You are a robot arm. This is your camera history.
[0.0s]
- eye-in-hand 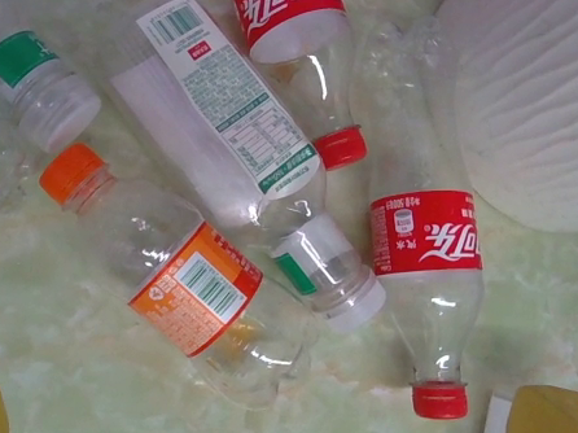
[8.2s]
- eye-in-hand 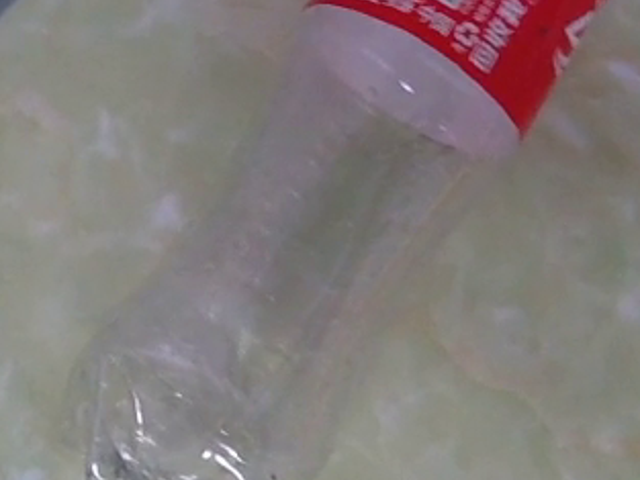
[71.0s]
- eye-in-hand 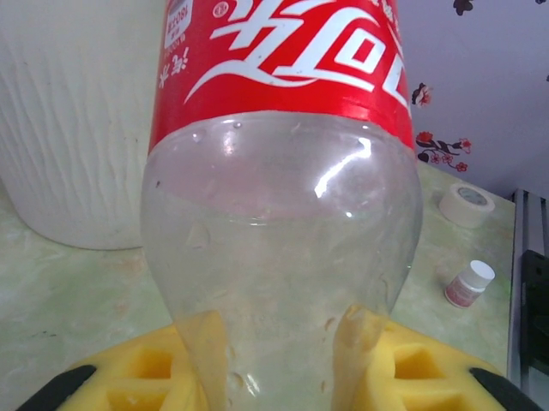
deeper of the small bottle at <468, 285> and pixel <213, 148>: the small bottle at <468, 285>
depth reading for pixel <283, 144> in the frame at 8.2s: 23 centimeters
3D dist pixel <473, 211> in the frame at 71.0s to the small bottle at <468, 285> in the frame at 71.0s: 17 centimeters
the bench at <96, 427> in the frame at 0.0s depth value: 25 centimeters
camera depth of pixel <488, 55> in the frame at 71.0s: 58 centimeters
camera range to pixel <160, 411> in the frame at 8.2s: 22 centimeters
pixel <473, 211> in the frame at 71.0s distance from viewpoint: 48 centimeters
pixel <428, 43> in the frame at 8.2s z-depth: 17 centimeters
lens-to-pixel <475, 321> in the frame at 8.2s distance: 22 centimeters
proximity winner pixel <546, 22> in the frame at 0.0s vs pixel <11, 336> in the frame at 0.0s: pixel <11, 336> in the frame at 0.0s
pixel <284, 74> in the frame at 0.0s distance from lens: 32 centimeters
